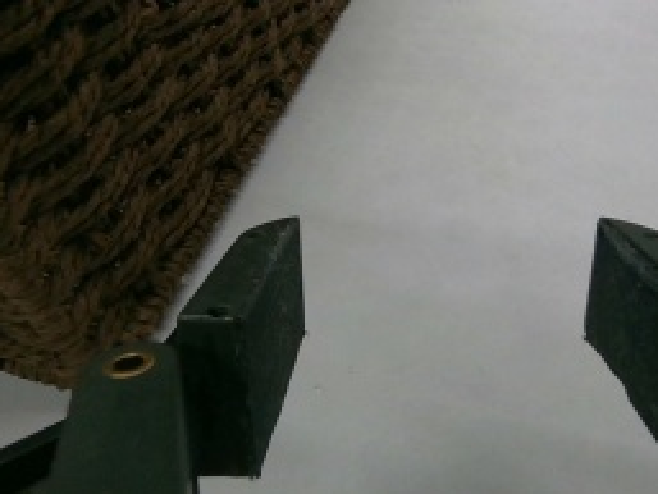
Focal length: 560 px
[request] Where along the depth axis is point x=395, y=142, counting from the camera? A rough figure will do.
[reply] Looks like 21 centimetres.
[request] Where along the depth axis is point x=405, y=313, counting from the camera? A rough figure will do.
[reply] Looks like 16 centimetres.
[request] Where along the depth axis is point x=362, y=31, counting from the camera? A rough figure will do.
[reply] Looks like 27 centimetres.
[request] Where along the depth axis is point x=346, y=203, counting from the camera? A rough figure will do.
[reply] Looks like 19 centimetres.
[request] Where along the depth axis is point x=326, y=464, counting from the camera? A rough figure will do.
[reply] Looks like 13 centimetres.
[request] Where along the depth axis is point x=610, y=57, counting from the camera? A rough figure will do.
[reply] Looks like 24 centimetres.
